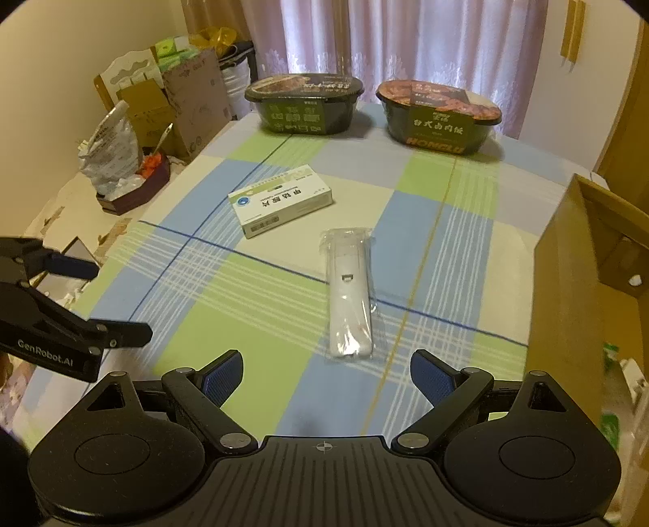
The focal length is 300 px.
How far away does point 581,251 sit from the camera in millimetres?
188

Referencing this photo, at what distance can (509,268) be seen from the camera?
1.047ft

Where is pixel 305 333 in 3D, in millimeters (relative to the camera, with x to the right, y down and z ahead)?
(-18, 52, 295)

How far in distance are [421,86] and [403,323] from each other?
0.415m

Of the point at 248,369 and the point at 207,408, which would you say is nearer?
the point at 207,408

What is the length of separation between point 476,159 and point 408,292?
12.27 inches

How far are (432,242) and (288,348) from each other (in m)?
0.209

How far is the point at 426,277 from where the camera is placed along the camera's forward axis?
1.056 ft

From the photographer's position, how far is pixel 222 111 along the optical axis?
120.7cm

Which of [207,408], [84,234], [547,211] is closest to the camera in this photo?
[207,408]

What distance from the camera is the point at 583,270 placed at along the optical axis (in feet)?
0.586

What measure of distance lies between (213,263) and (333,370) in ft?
0.641

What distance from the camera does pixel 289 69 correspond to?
1304 millimetres

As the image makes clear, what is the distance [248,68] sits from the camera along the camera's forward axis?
48.30 inches

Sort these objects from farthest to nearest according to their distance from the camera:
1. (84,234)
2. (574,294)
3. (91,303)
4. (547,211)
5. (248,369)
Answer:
(84,234) → (547,211) → (91,303) → (248,369) → (574,294)

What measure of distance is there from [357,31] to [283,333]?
55.85 inches

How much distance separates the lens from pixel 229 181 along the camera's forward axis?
44.3 cm

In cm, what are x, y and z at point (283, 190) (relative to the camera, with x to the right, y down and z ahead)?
(-5.2, -11.8, 38.1)

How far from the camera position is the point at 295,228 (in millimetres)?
376

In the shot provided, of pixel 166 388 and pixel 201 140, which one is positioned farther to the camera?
pixel 201 140

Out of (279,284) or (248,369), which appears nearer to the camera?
(248,369)

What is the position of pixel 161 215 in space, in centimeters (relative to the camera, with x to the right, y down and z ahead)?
(-25.1, -10.2, 41.5)

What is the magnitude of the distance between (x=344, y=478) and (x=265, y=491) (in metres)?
0.014
